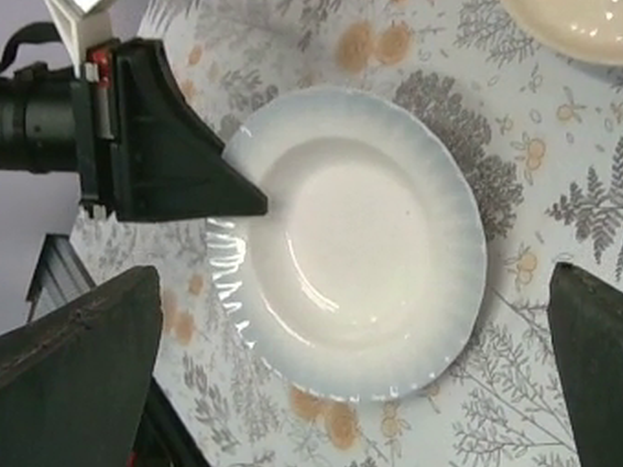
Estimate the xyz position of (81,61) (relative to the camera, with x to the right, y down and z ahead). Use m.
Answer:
(-0.123, -0.093, 0.390)

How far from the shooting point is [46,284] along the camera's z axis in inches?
35.57

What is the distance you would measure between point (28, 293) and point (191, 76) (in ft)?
1.321

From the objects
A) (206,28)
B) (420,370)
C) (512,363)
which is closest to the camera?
(512,363)

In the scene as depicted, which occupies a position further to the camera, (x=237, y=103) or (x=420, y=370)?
(x=237, y=103)

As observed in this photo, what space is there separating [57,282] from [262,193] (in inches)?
20.25

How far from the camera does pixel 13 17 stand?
762 millimetres

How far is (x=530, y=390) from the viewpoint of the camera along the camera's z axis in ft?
1.177

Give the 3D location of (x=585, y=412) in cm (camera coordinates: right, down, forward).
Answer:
(4.8, 3.1, 12.3)

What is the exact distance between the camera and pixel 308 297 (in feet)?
1.472

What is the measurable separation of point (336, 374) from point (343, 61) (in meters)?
0.221

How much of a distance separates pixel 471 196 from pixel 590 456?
25.6cm

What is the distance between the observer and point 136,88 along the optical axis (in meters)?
0.400

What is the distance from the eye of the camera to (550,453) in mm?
346

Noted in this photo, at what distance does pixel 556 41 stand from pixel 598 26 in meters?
0.020

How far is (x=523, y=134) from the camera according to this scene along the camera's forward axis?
379mm

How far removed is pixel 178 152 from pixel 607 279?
243 millimetres

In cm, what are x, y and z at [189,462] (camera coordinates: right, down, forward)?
(-9.7, 18.3, 59.7)

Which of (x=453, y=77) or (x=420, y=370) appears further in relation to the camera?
(x=453, y=77)

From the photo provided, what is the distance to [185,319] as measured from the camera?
2.067 feet

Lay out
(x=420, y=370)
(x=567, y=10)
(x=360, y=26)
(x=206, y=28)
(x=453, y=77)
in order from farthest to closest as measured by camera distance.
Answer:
(x=206, y=28), (x=360, y=26), (x=453, y=77), (x=420, y=370), (x=567, y=10)

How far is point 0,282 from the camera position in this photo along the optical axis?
0.897 metres

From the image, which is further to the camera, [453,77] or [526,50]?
[453,77]
